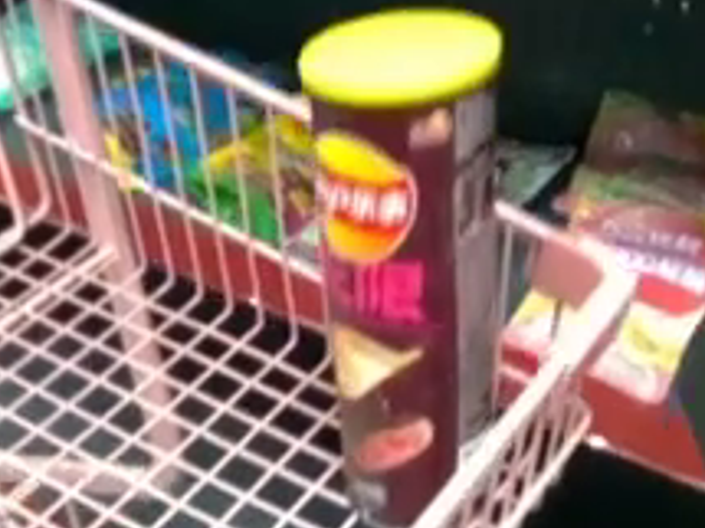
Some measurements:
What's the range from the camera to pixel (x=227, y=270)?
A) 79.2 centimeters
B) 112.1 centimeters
A)
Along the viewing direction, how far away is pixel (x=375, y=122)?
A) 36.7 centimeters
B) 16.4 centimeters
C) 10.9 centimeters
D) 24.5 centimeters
A)
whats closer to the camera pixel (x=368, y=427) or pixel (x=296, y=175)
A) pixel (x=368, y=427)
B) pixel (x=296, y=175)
A)
